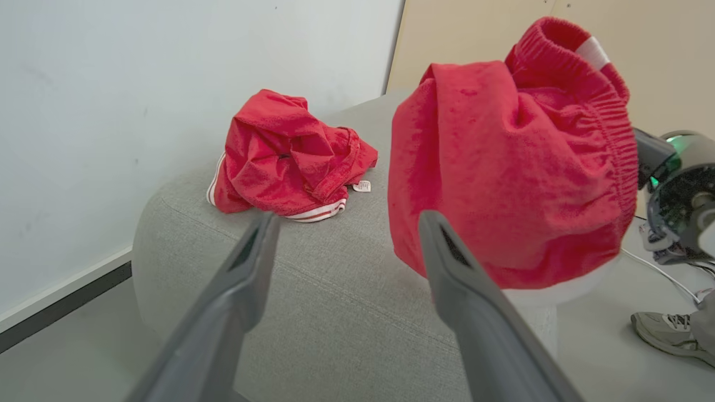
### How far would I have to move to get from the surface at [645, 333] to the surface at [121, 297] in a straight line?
118.3 cm.

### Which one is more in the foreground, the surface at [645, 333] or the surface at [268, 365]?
The surface at [268, 365].

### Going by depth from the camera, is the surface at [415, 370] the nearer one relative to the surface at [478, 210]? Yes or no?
No.

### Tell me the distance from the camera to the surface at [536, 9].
132.4 cm.

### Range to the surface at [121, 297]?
67.7 cm.

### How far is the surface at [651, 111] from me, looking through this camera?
135.8 cm.

